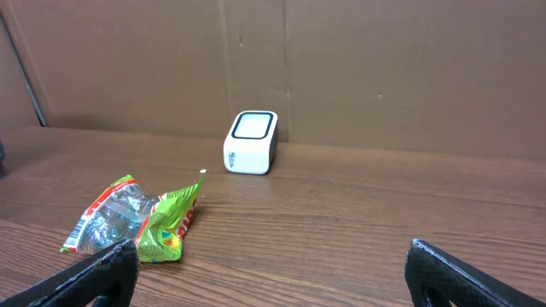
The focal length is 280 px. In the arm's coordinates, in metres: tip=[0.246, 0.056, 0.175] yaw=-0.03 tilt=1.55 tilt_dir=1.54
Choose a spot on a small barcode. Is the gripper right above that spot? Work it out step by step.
Small barcode: at (71, 242)
Going straight down, the gripper lands: below the picture
Gap right in the picture ≈ -0.247 m
Gap up in the picture ≈ 0.176 m
Picture right, in the arm's axes = (cos(yaw), sin(yaw)) = (cos(-0.03), sin(-0.03)) = (1.000, -0.030)
Picture up, in the arm's axes = (-sin(yaw), cos(yaw)) = (0.030, 1.000)
Move = gap right × picture right + gap up × picture up = -0.247 × (1.000, -0.030) + 0.176 × (0.030, 1.000) = (-0.242, 0.183) m
Target = tip + move = (0.246, 0.056) + (-0.242, 0.183) = (0.004, 0.239) m
Distance to move = √((-0.242)² + 0.183²) = 0.303 m
Lined up (within 0.02 m)? 0.303 ≥ 0.02, so no
